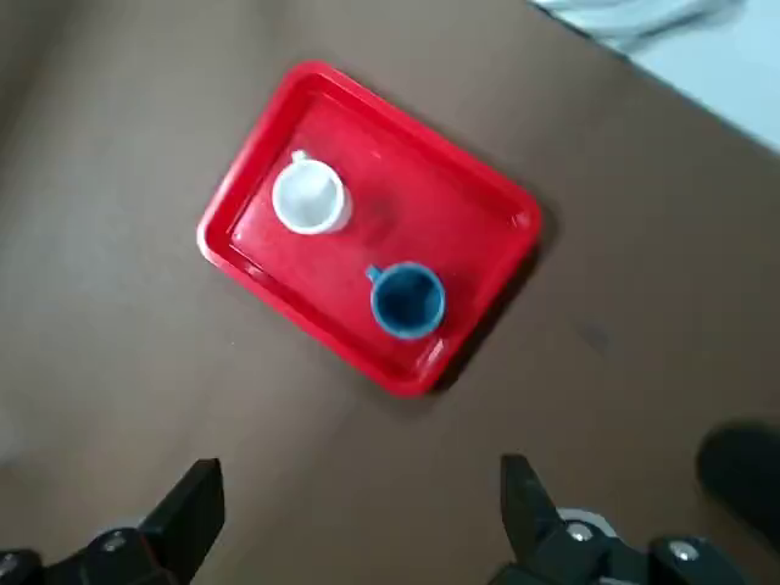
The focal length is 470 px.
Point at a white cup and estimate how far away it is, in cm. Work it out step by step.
Position in the image: (308, 200)
Edge pixels: (275, 180), (349, 218)
Apparent size = sqrt((349 - 275)^2 + (218 - 180)^2) = 83 px
Physical size: about 9.0 cm
Distance from the camera = focal length * physical size / apparent size = 470 * 9.0 / 83 = 51.0 cm
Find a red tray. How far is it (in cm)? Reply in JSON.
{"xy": [482, 201], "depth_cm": 53.4}
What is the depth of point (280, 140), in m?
0.561
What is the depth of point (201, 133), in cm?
58.3
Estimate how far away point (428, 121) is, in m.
0.540
